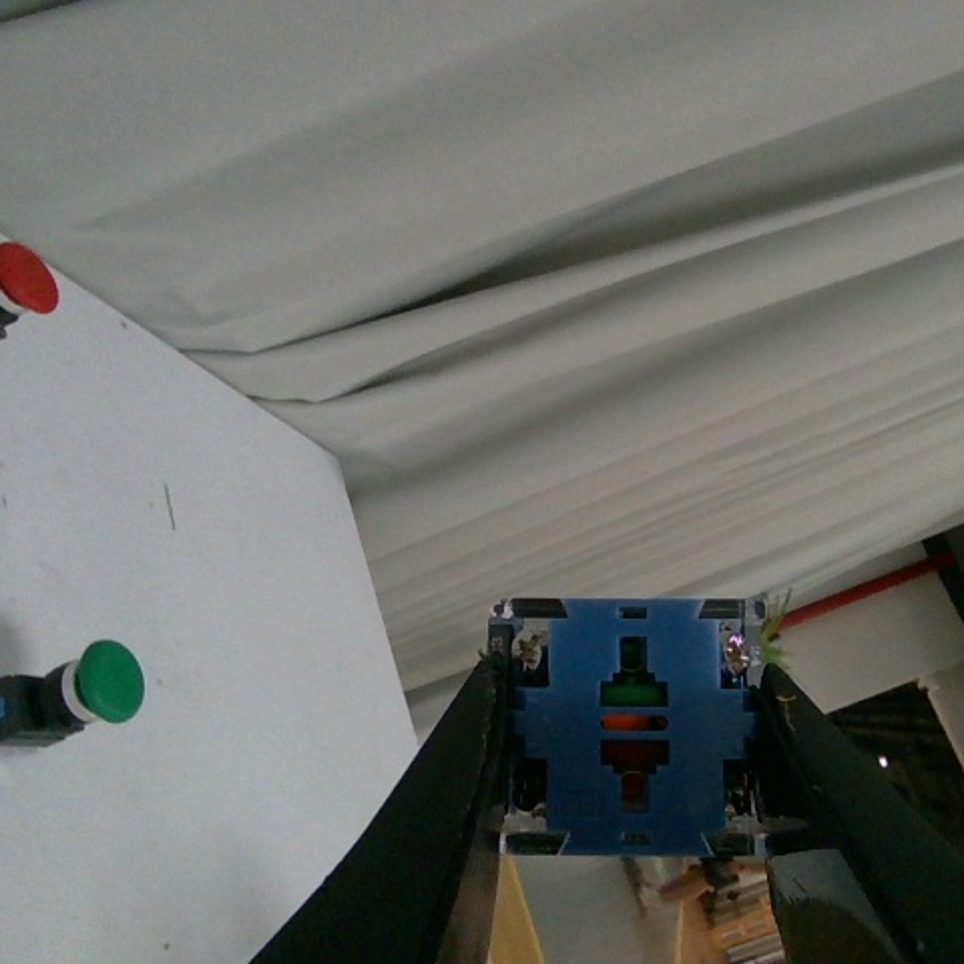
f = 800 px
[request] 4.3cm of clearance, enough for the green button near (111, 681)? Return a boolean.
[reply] true
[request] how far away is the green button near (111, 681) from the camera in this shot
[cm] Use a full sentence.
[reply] From the viewpoint of this photo, the green button near (111, 681) is 35.3cm away.
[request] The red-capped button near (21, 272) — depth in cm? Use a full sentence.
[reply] Along the camera's viewing axis, the red-capped button near (21, 272) is 40.1cm out.
